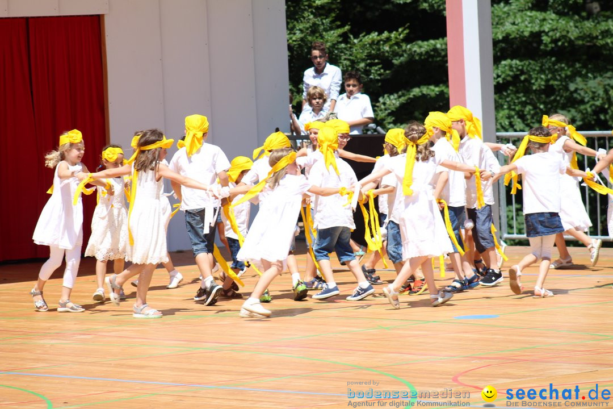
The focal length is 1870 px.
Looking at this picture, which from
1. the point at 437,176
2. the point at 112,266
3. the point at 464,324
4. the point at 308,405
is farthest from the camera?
the point at 112,266

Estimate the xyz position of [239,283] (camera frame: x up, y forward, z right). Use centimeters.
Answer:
(-77, 1825, -65)

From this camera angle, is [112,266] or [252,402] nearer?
[252,402]

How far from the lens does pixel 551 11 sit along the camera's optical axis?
135 feet

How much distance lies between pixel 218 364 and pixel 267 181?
426 cm

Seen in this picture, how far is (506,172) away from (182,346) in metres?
4.88

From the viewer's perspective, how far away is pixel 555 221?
17.5 meters

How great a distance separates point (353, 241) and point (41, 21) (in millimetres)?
6252

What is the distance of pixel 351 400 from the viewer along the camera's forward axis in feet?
34.7

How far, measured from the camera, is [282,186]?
55.3 feet

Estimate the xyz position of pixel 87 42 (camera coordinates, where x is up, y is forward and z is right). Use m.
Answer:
(2.37, 27.36, -3.21)

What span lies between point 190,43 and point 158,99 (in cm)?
101

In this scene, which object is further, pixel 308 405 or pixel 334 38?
pixel 334 38

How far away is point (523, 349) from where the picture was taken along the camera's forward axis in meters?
13.2

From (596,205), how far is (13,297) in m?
21.5

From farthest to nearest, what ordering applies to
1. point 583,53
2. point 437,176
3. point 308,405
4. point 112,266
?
point 583,53, point 112,266, point 437,176, point 308,405

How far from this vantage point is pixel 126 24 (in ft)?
90.2

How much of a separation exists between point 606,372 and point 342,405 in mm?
1989

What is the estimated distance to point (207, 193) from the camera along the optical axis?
1802 centimetres

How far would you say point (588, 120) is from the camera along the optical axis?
40406 mm

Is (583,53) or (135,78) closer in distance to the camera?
(135,78)

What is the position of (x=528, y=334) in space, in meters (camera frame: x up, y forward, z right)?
(-0.99, 14.23, 1.69)

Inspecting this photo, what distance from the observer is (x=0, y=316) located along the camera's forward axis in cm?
1786
